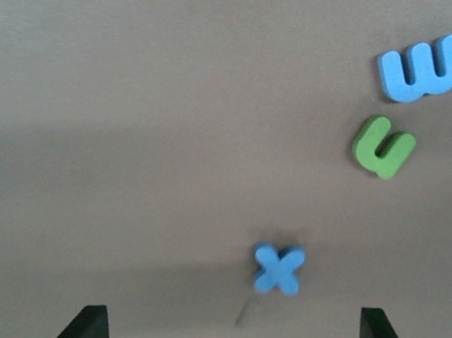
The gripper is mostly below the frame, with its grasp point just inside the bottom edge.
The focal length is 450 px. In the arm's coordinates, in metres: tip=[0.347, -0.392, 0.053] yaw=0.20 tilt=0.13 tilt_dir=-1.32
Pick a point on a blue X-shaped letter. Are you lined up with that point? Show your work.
Blue X-shaped letter: at (277, 269)
Where the gripper would land: (240, 261)
Error right in the image: about 0.019 m
Error up in the image: about -0.002 m
Image right, in the arm's axes = (cos(yaw), sin(yaw)) = (cos(0.20), sin(0.20)) = (0.980, 0.199)
Image up, in the arm's axes = (-sin(yaw), cos(yaw)) = (-0.199, 0.980)
Move = error right * image right + error up * image up = 0.019 * (0.980, 0.199) + (-0.002) * (-0.199, 0.980) = (0.019, 0.002) m
New position = tip + move = (0.347, -0.392) + (0.019, 0.002) = (0.366, -0.390) m
Length of the move = sqrt(0.019^2 + 0.002^2) = 0.019 m
Lined up (within 0.02 m)? 0.019 < 0.02, so yes
